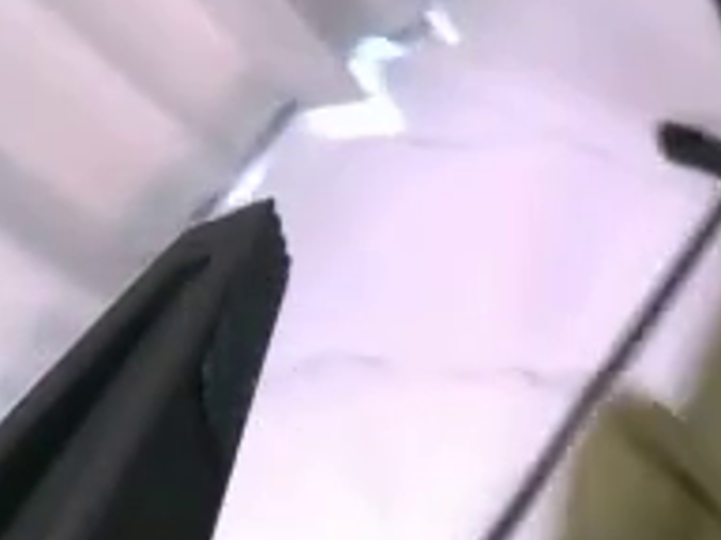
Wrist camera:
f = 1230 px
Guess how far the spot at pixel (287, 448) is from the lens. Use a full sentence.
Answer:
The distance between the lens and the spot at pixel (287, 448) is 1.49 metres.
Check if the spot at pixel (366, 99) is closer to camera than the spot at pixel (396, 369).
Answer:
no
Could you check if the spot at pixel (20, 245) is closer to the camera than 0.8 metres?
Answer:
no
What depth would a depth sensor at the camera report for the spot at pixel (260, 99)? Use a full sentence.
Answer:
The spot at pixel (260, 99) appears at a camera distance of 1.74 metres.
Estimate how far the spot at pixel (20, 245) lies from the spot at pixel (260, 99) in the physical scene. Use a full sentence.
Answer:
Between the spot at pixel (260, 99) and the spot at pixel (20, 245), the distance is 0.38 metres.
